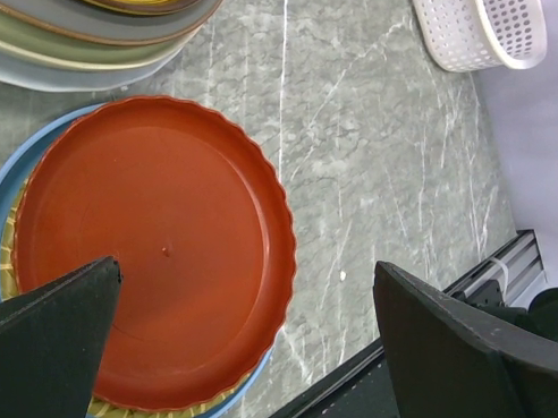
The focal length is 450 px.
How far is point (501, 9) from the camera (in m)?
0.66
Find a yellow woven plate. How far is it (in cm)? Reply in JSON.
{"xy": [124, 417], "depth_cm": 22.5}
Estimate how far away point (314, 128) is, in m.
0.41
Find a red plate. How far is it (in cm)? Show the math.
Location: (154, 182)
Opposite edges: (73, 125), (248, 371)
Size in pixels = √((248 − 73)² + (371 − 125)²) = 302 px
True size ≈ 17.1 cm
Depth = focal length × true size ÷ size in pixels = 450 × 17.1 ÷ 302 = 25.5 cm
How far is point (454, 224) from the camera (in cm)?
55.9
